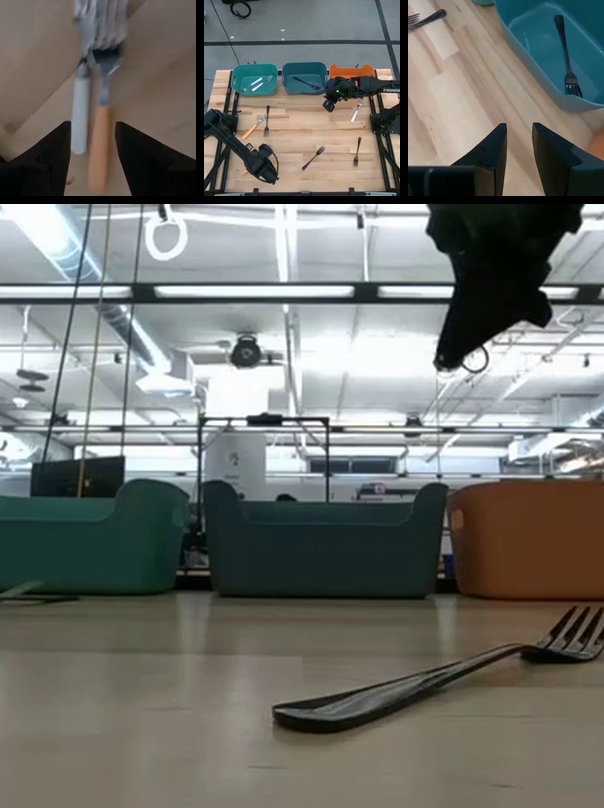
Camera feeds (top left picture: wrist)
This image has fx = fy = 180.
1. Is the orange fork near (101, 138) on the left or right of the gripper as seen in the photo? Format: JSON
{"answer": "right"}
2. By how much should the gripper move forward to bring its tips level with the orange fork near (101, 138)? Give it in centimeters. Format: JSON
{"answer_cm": 5.8}
